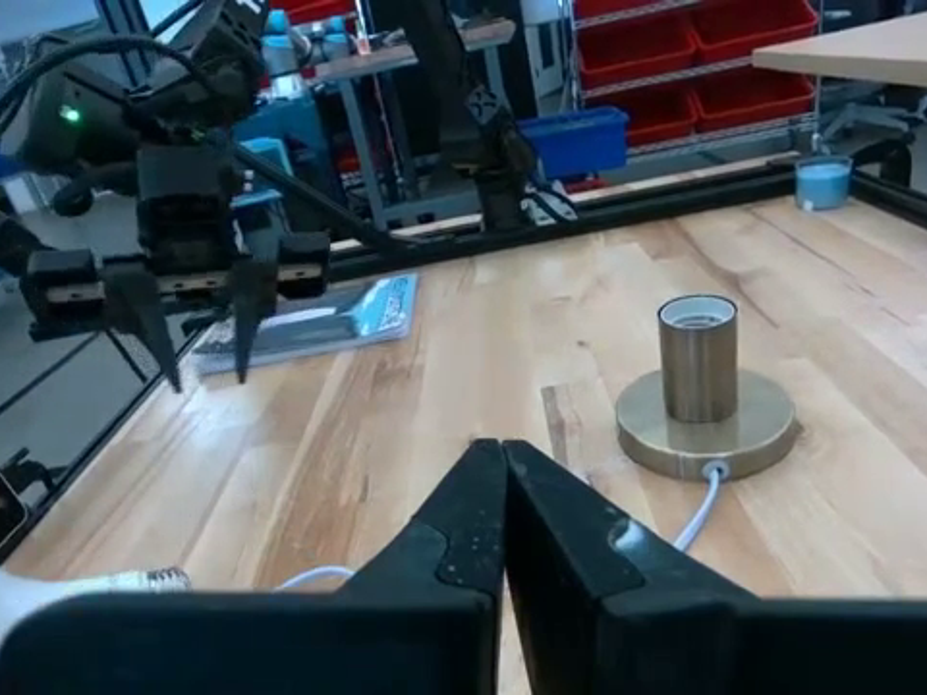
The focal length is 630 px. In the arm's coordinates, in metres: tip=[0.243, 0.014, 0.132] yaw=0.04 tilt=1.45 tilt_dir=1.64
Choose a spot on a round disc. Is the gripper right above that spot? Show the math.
Round disc: pixel (667, 444)
Where the gripper would land: below the image
Error right in the image ≈ 0.075 m
Error up in the image ≈ 0.178 m
Image right, in the arm's axes = (cos(yaw), sin(yaw)) = (cos(0.04), sin(0.04)) = (0.999, 0.040)
Image up, in the arm's axes = (-sin(yaw), cos(yaw)) = (-0.040, 0.999)
Move = error right × image right + error up × image up = 0.075 × (0.999, 0.040) + 0.178 × (-0.040, 0.999) = (0.068, 0.181) m
Target = tip + move = (0.243, 0.014) + (0.068, 0.181) = (0.311, 0.195) m
Distance to move = √(0.068² + 0.181²) = 0.193 m
Lined up (within 0.02 m)? 0.193 ≥ 0.02, so no
